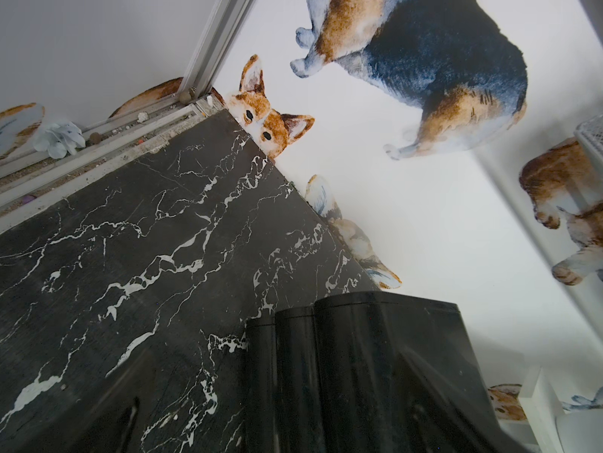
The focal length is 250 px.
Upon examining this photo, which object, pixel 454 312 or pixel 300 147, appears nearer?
pixel 454 312

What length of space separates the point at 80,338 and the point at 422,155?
0.462 meters

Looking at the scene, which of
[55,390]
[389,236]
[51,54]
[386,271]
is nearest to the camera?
[55,390]

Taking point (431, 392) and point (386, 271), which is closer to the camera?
point (431, 392)

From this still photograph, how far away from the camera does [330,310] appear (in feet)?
0.664

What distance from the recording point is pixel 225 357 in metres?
0.280

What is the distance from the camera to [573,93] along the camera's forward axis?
1.014ft

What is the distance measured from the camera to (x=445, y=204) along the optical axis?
1.410 ft

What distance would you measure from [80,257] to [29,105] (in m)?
0.149

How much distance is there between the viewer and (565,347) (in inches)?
19.91

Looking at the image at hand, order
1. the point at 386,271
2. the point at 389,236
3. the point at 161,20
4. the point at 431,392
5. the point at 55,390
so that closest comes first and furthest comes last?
the point at 431,392
the point at 55,390
the point at 161,20
the point at 389,236
the point at 386,271

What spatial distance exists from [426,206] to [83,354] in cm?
47.9

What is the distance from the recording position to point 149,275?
257 mm

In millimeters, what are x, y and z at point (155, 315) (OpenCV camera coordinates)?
(-151, 86, 248)

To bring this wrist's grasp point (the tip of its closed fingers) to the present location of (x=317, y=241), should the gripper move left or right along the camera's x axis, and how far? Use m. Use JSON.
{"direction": "right", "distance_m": 0.036}

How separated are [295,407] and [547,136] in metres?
0.410

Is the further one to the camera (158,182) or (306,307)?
(158,182)

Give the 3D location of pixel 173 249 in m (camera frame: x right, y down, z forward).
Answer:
(-0.151, 0.025, 0.284)

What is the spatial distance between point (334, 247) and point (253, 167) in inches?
8.04

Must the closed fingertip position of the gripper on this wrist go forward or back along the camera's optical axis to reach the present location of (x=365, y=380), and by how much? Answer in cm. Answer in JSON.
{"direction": "forward", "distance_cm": 8.6}

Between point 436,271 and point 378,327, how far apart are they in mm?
372

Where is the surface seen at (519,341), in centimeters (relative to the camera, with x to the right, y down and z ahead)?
(41.2, 20.5, 53.2)

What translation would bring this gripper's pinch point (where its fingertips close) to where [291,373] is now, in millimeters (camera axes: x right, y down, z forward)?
(0, 71, 126)

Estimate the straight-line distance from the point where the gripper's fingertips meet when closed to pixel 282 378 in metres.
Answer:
0.154

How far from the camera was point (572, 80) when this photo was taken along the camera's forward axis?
0.996 feet

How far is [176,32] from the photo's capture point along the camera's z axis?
1.038 feet

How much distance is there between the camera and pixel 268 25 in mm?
364
